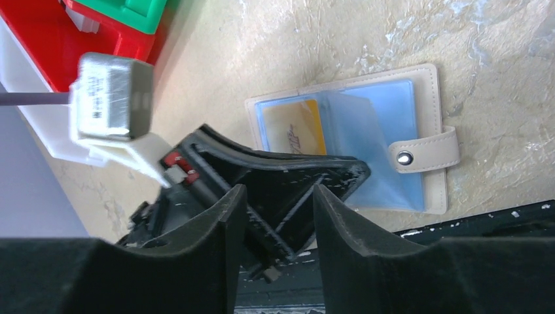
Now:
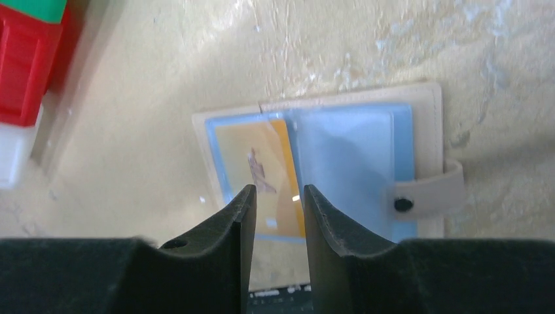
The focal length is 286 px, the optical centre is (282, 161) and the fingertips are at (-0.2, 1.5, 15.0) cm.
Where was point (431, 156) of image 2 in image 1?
[431, 122]
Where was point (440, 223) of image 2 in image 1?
[442, 181]
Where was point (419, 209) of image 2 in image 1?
[419, 162]
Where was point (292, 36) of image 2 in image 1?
[322, 35]
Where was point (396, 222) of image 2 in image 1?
[401, 174]
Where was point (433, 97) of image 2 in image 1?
[430, 74]
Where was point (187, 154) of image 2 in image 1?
[239, 132]
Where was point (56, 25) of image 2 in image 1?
[152, 35]
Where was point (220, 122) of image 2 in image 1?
[266, 105]
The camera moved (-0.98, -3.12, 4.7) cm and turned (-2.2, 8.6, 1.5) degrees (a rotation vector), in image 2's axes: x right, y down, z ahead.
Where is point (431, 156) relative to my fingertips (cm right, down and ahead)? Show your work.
Same point in image 1: (431, 122)
Lens distortion: small
Without the rotation = (431, 122) rotated by (2.2, -8.6, -1.5) degrees = (380, 110)
Parallax in x = 380 - 431 = -51 px
Pixels from centre = 380 - 282 = 98 px
Depth = (focal length * move right - pixels from centre * move ahead) / parallax = (286 * (-0.98) - 98 * 4.7) / (-51) = (-280.28 - 460.6) / (-51) = -740.88 / (-51) = 14.5 cm
Right of the camera = (x - centre x) * depth / focal length = (431 - 282) * 14.5 / 286 = 7.6 cm
Down from the camera = (y - centre y) * depth / focal length = (156 - 161) * 14.5 / 286 = -0.3 cm
From the fingertips = (right, down, depth) - fingertips = (7.6, -0.3, 14.5) - (-0.2, 1.5, 15.0) = (7.8, -1.8, -0.5) cm
Between the fingers? no
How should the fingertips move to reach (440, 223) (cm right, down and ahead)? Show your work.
Same point in image 1: (442, 181)
Lens distortion: small
Without the rotation = (442, 181) rotated by (2.2, -8.6, -1.5) degrees = (390, 166)
Parallax in y = 166 - 223 = -57 px
Pixels from centre = 166 - 161 = 5 px
Depth = (focal length * move down - pixels from centre * move ahead) / parallax = (286 * (-3.12) - 5 * 4.7) / (-57) = (-892.32 - 23.5) / (-57) = -915.82 / (-57) = 16.1 cm
Right of the camera = (x - centre x) * depth / focal length = (440 - 282) * 16.1 / 286 = 8.9 cm
Down from the camera = (y - centre y) * depth / focal length = (223 - 161) * 16.1 / 286 = 3.5 cm
From the fingertips = (right, down, depth) - fingertips = (8.9, 3.5, 16.1) - (-0.2, 1.5, 15.0) = (9.1, 2.0, 1.1) cm
Between the fingers? no
